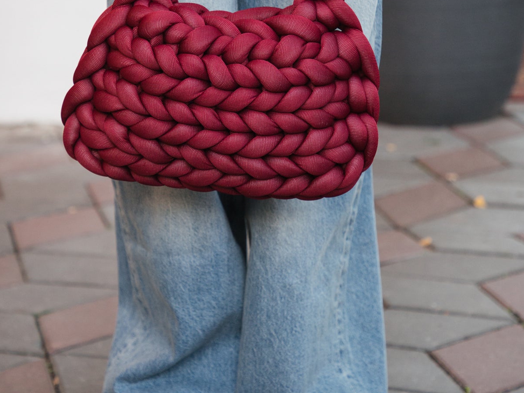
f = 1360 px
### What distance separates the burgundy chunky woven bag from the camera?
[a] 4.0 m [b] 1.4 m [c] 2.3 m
b

